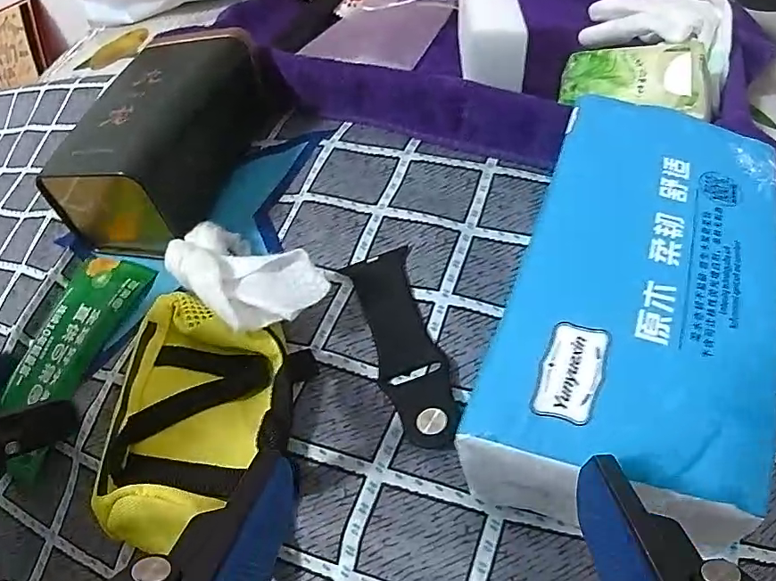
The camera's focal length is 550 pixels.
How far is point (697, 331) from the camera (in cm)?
14.0
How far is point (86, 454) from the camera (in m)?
0.195
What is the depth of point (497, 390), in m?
0.142
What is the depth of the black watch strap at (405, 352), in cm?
21.3
